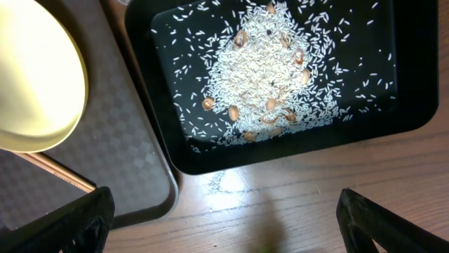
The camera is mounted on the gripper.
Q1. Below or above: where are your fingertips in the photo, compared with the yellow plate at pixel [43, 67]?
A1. below

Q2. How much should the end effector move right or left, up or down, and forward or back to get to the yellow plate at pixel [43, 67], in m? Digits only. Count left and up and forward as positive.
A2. (0.214, 0.022, 0.198)

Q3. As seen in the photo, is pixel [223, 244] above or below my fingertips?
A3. below

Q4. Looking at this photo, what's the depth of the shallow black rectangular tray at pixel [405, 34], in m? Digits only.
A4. 0.224

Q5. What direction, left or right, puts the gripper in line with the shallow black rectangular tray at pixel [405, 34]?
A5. right

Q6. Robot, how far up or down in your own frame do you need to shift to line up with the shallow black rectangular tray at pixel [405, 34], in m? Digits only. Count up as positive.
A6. 0.061

